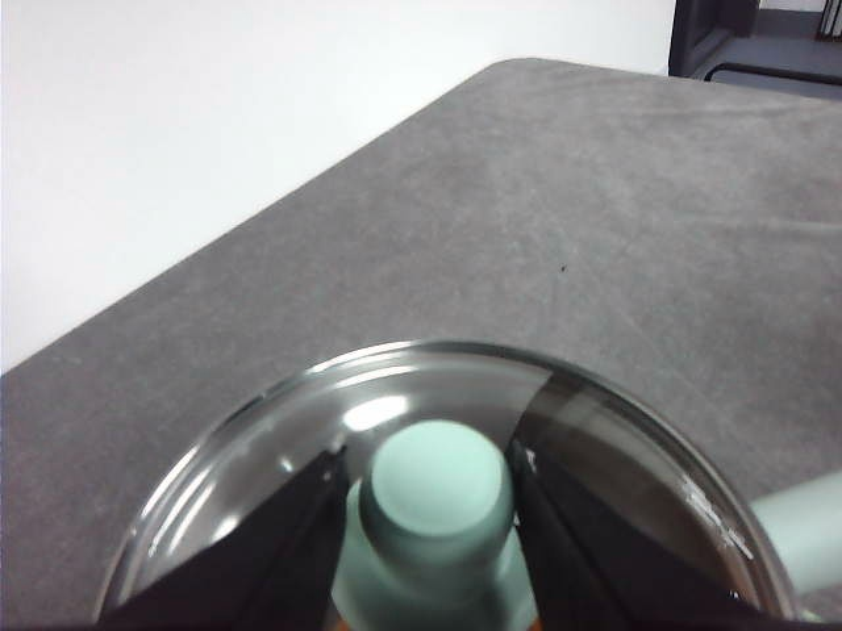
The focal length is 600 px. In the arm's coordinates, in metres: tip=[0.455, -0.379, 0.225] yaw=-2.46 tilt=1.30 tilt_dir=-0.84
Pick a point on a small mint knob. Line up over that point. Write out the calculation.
Small mint knob: pixel (434, 493)
Spot straight below the gripper: (435, 459)
Offset right in the picture ≈ 0.000 m
Offset up in the picture ≈ -0.009 m
Picture right, in the arm's axes = (cos(yaw), sin(yaw)) = (cos(-2.46), sin(-2.46)) = (-0.777, -0.630)
Picture up, in the arm's axes = (-sin(yaw), cos(yaw)) = (0.630, -0.777)
Move = offset right × picture right + offset up × picture up = 0.000 × (-0.777, -0.630) + (-0.009) × (0.630, -0.777) = (-0.006, 0.007) m
Goal = tip + move = (0.455, -0.379) + (-0.006, 0.007) = (0.449, -0.372) m
Length of the move = √((-0.006)² + 0.007²) = 0.009 m
Lined up before the move (within 0.02 m)? 0.009 < 0.02, so yes
